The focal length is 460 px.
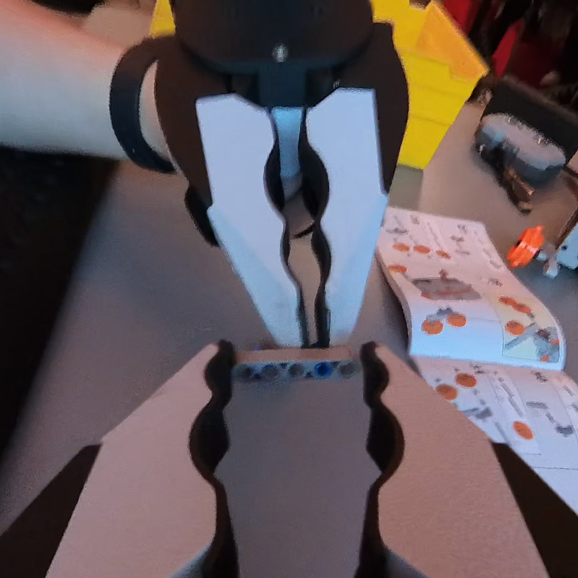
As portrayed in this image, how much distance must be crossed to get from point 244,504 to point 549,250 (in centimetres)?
36.1

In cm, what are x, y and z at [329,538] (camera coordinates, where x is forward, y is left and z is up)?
(19.9, -2.0, -11.8)

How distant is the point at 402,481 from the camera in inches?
3.05

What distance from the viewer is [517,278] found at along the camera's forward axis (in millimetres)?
398

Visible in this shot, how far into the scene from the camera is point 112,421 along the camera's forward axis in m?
0.22

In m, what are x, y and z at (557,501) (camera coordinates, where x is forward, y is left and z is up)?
(0.072, -0.047, -0.037)

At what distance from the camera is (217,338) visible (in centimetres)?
28.0

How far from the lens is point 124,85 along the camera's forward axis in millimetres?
280

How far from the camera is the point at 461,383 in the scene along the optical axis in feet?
0.94

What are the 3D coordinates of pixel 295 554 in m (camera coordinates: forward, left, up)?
(0.190, -0.003, -0.121)

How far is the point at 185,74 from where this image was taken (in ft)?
0.61

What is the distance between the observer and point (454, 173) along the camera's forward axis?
0.54m

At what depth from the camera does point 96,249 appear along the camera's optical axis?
31.4 cm
